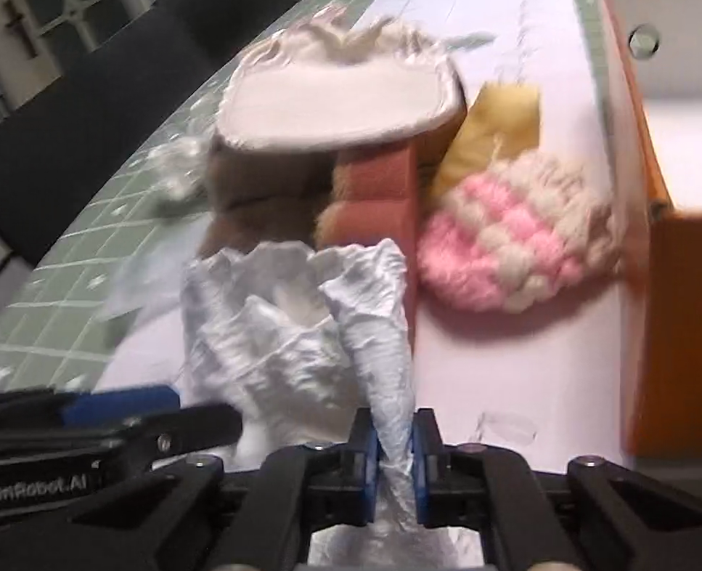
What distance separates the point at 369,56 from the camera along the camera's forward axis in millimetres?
320

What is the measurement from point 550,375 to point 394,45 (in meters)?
0.220

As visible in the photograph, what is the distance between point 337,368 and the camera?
0.162m

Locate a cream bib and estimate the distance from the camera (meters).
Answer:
(333, 99), 0.284 meters

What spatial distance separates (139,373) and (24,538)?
0.870 feet

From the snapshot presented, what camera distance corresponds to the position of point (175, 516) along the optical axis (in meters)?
0.071

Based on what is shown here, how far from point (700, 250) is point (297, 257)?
126 mm

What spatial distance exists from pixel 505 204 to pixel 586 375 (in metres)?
0.091

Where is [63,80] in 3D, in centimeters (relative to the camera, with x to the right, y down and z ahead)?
(-35.3, -24.7, 56.2)

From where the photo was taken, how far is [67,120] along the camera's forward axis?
0.554m

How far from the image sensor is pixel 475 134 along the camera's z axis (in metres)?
0.315

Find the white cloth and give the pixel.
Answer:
[295, 341]

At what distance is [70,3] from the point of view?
1.461 meters

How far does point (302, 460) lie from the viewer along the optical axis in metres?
0.092

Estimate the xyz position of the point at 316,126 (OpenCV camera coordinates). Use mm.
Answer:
(-17, -77, 260)

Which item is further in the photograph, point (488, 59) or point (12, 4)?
point (12, 4)

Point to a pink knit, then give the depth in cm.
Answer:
[506,245], 23.6 cm

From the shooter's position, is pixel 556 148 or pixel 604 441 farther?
pixel 556 148

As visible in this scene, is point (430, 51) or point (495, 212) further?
point (430, 51)

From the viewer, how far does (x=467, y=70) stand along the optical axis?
47.0cm
